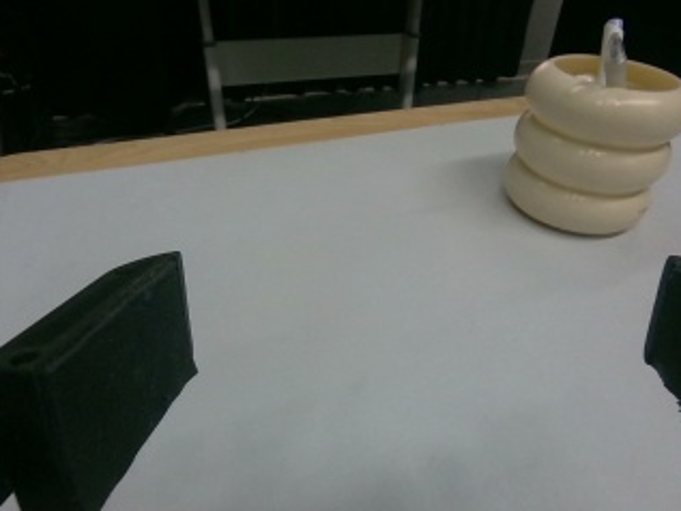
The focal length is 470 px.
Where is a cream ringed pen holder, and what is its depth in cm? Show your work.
Pixel: (596, 129)
Edges: (516, 125), (668, 163)
Size in the image = sqrt((668 - 516)^2 + (163 - 125)^2) = 157 px
Physical size: about 9.8 cm
Distance = focal length * physical size / size in the image = 470 * 9.8 / 157 = 29.3 cm
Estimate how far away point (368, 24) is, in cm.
193.9
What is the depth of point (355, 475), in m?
0.18
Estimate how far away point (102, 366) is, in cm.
6.4
